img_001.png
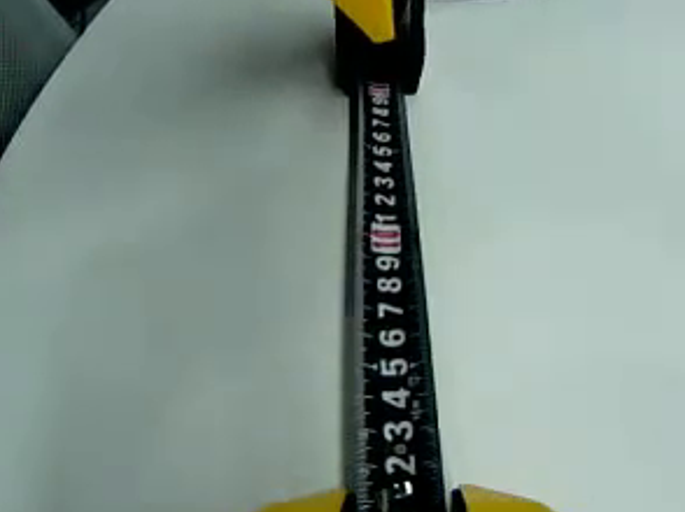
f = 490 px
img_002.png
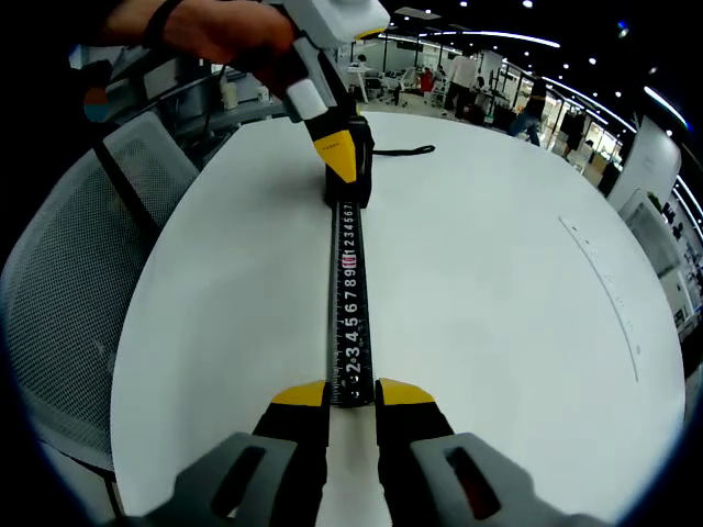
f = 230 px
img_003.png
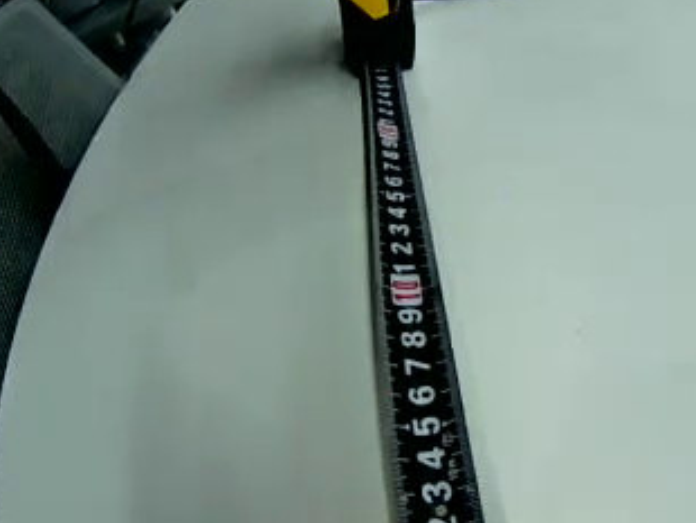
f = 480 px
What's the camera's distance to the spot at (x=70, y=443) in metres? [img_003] Approximately 0.167 m.
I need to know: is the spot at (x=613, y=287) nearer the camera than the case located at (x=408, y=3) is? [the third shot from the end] Yes.
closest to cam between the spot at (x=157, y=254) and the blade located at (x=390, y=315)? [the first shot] The blade located at (x=390, y=315).
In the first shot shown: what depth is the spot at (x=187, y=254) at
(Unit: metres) Approximately 0.189 m.
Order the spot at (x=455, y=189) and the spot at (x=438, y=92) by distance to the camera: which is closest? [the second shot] The spot at (x=455, y=189).
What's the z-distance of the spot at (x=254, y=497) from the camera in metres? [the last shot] Approximately 0.138 m.
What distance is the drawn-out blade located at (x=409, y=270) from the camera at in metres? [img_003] Approximately 0.167 m.
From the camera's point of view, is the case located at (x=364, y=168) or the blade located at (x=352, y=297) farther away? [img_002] The case.
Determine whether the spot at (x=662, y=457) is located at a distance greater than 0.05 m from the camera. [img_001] Yes.
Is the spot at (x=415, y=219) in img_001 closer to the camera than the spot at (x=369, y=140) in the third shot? Yes.
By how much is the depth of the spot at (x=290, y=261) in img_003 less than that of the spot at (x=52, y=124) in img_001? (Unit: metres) 0.061 m.
